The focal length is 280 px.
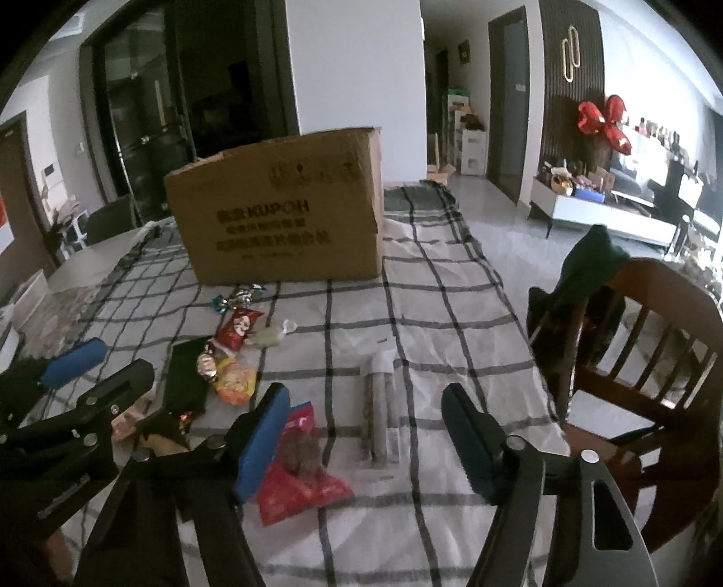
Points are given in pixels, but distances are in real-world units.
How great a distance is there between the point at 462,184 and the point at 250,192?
3.022 meters

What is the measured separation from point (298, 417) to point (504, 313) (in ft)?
0.658

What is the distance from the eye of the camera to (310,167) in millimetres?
212

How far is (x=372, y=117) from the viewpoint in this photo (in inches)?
41.00

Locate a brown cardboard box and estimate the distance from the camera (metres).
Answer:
(280, 216), 0.245 metres

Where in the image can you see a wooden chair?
(633, 338)

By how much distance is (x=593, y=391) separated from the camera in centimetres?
28.9

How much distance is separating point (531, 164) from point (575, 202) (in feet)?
1.884

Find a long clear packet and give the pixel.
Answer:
(379, 407)

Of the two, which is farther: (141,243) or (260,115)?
(260,115)

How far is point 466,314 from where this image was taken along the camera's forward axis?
24.9 centimetres

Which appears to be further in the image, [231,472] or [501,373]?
[501,373]

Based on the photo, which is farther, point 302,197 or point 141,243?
point 141,243

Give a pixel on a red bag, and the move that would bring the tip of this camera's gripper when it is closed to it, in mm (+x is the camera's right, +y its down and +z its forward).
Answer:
[298, 469], offset (-41, 58, 14)

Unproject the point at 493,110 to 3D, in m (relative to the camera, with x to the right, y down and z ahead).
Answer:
(1.439, -2.269, 2.309)

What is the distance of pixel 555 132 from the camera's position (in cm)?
149.2

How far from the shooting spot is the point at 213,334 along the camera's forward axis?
255mm

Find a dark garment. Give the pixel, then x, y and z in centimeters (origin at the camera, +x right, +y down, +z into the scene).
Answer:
[592,261], at (25.9, -5.7, 23.8)

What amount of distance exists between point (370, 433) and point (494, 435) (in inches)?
4.12

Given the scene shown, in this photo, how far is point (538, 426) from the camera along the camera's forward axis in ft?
0.510

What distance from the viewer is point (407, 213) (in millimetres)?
426

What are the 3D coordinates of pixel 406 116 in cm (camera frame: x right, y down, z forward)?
(18.5, -88.6, 103.4)
